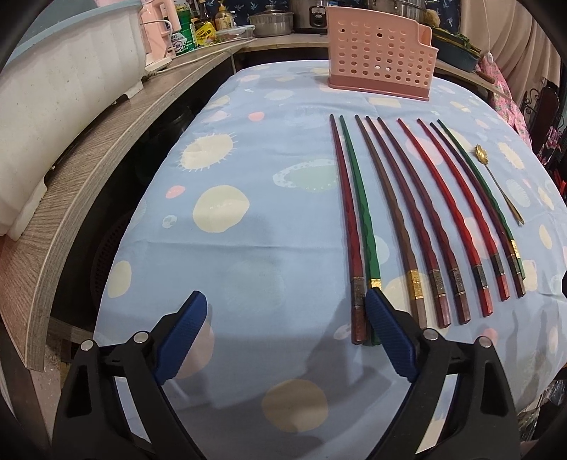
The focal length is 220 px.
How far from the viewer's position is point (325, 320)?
4.62 inches

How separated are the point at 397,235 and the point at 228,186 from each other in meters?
0.142

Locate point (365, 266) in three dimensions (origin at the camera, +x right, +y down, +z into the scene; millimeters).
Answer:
(53, 24, 132)

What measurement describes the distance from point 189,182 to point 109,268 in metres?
0.404

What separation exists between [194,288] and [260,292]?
1.81 inches

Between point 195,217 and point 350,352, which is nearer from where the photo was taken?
point 350,352

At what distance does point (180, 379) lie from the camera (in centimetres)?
9.9

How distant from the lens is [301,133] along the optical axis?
0.218m

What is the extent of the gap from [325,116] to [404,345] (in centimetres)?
24.9

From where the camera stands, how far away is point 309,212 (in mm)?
160

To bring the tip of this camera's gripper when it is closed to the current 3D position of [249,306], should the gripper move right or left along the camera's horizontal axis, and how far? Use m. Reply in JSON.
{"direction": "left", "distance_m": 0.021}

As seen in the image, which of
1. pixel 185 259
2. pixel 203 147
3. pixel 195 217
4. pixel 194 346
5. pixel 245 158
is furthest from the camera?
pixel 203 147

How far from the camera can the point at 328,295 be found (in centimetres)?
12.5

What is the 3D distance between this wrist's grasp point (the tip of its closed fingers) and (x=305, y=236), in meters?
0.039

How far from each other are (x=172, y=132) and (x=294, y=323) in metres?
0.503

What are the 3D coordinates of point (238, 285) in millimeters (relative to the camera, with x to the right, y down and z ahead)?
(-29, 36, 134)

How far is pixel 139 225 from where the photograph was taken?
0.560ft

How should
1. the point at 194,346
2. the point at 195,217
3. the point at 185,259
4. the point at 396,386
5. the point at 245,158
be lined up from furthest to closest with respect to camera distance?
the point at 245,158 → the point at 195,217 → the point at 185,259 → the point at 194,346 → the point at 396,386

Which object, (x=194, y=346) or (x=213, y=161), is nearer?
(x=194, y=346)

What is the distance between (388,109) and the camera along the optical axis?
242 mm

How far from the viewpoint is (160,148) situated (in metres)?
0.444

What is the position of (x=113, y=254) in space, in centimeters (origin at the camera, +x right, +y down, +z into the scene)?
(-41.0, 6.2, 40.4)

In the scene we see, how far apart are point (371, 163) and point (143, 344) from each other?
21.0 centimetres

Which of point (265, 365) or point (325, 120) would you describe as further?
point (325, 120)

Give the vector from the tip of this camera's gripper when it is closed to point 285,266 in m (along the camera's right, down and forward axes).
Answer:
(0.001, -0.011, 0.008)

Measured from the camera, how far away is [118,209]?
1.467ft

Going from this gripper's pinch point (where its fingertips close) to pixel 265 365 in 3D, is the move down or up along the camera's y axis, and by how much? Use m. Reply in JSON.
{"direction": "down", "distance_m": 0.042}
